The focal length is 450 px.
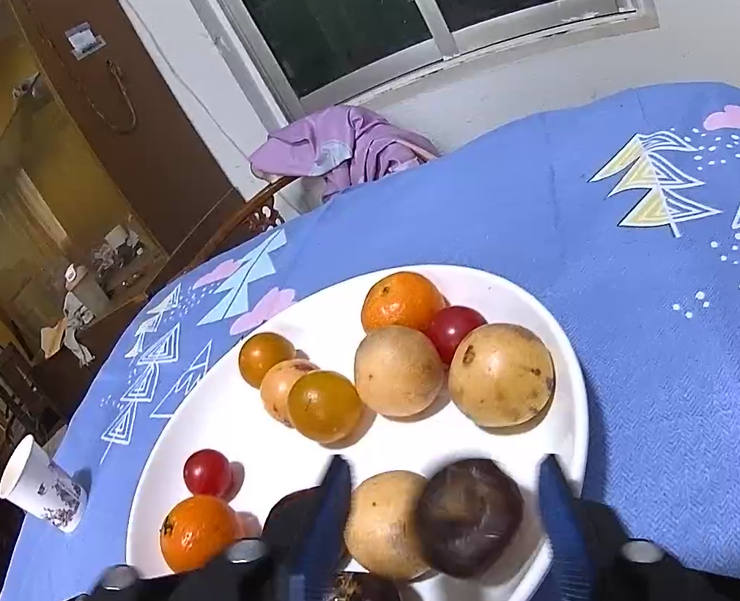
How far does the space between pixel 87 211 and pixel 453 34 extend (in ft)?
4.608

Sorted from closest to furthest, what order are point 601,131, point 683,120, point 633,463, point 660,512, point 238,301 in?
point 660,512, point 633,463, point 683,120, point 601,131, point 238,301

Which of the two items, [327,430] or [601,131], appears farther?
[601,131]

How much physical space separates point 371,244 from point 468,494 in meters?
0.293

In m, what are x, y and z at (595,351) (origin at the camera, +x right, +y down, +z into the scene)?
(0.111, 0.024, 0.202)

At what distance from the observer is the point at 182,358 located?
1.480 feet

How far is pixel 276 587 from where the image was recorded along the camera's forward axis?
0.069 meters

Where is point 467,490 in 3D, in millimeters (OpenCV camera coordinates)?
(29, 58, 127)

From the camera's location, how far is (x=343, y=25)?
122.8 centimetres

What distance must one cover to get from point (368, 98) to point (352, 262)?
1.043 m

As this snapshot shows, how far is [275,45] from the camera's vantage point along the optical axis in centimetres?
130.7

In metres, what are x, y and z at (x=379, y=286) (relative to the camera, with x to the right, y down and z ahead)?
(0.005, -0.008, 0.252)

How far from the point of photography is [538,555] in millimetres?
112

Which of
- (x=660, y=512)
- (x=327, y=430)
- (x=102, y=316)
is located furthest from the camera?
(x=102, y=316)

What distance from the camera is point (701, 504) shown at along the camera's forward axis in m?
0.121

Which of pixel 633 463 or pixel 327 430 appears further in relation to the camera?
pixel 327 430

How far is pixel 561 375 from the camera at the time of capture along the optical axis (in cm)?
16.7

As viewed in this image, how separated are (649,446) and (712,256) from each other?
0.129m

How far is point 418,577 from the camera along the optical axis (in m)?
0.151

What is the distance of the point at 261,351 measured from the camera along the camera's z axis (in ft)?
0.911

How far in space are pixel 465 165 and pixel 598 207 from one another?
0.171 m

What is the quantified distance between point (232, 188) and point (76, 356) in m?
0.795

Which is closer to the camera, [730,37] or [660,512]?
[660,512]
